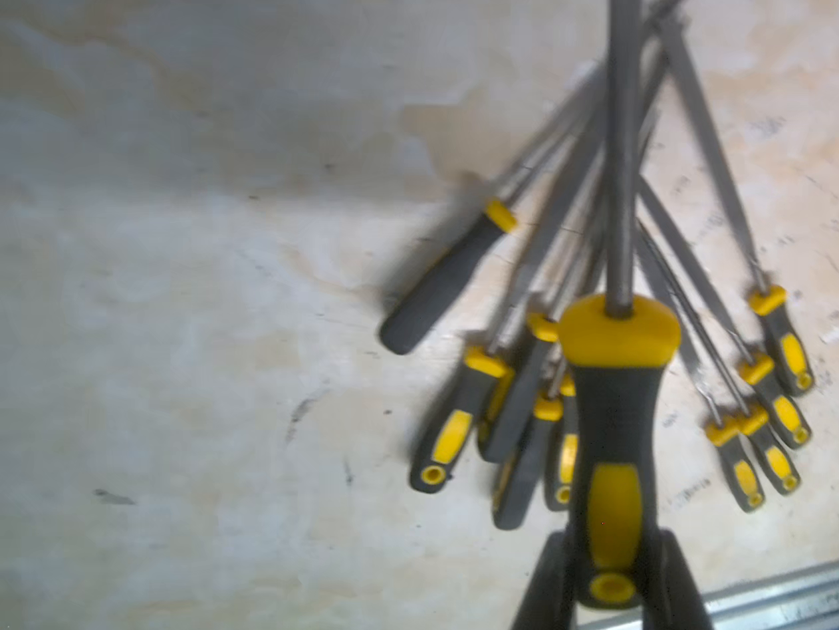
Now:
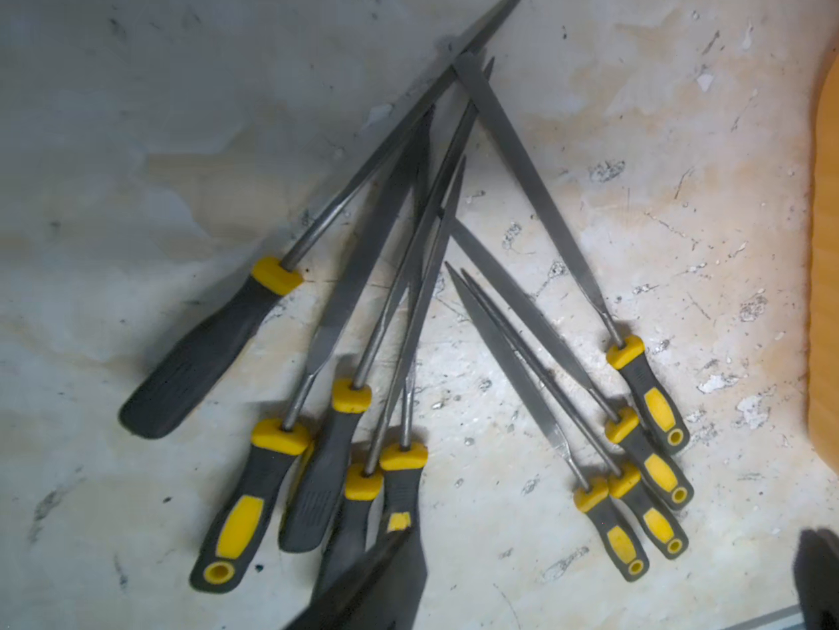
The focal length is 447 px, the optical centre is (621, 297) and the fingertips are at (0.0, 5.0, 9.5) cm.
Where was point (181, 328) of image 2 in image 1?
[421, 261]
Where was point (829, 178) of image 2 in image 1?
out of view
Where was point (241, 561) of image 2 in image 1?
[450, 467]
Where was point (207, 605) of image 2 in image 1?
[408, 505]
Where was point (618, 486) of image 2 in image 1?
[747, 424]
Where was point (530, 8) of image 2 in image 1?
out of view
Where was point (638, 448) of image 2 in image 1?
[769, 389]
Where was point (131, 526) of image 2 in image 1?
[359, 433]
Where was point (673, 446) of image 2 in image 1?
[800, 390]
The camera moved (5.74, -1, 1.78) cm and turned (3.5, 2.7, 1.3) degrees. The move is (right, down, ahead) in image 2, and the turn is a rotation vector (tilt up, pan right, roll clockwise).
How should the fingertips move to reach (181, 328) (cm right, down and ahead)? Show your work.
Match in image 1: (421, 261)
Lens distortion: small
Corrected for the turn = (421, 261) rotated by (-3.5, -2.7, -1.3) degrees = (395, 293)
Parallax in x = 395 - 181 = 214 px
Pixels from centre = 395 - 621 = -226 px
Depth = (focal length * move right - pixels from centre * move ahead) / parallax = (447 * 5.74 - (-226) * 1.78) / 214 = (2565.78 - (-402.28)) / 214 = 2968.06 / 214 = 13.9 cm
Right of the camera = (x - centre x) * depth / focal length = (181 - 621) * 13.9 / 447 = -13.7 cm
Down from the camera = (y - centre y) * depth / focal length = (328 - 297) * 13.9 / 447 = 1.0 cm
Offset = (right, down, depth) - fingertips = (-13.7, 1.0, 13.9) - (0.0, 5.0, 9.5) = (-13.7, -4.0, 4.4) cm
Is that point where the fingertips would close? no
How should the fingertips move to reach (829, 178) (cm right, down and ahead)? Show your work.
Match in image 1: out of view, so can't triangulate
Depth by eye: about 19.7 cm
Right of the camera: about 9.2 cm
Down from the camera: about -4.9 cm
Offset = (right, down, depth) - fingertips = (9.2, -4.9, 19.7) - (0.0, 5.0, 9.5) = (9.2, -9.9, 10.2) cm
Is that point where the fingertips would close? no
